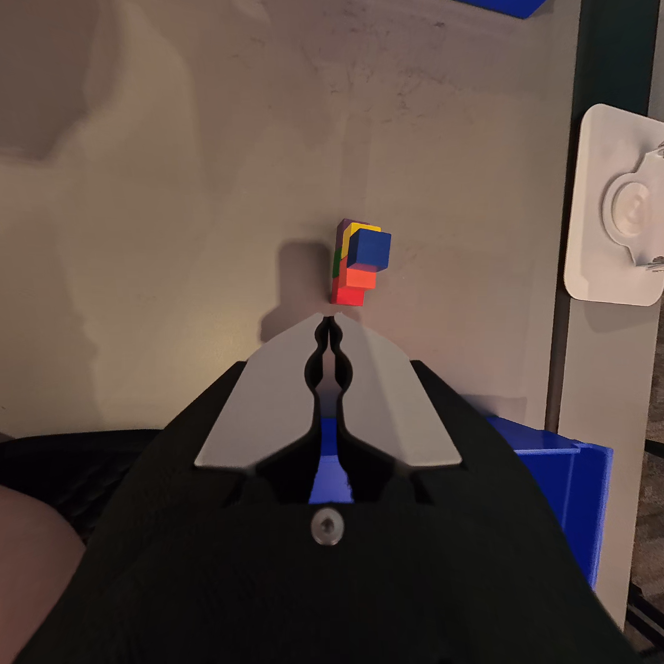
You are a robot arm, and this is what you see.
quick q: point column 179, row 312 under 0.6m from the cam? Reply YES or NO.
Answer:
YES
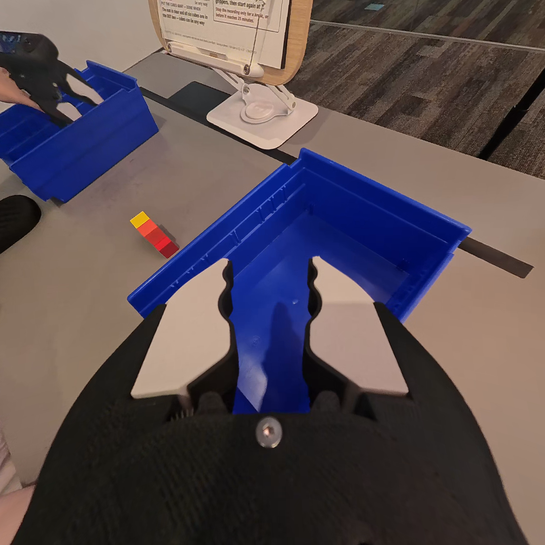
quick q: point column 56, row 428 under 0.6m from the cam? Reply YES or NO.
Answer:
YES
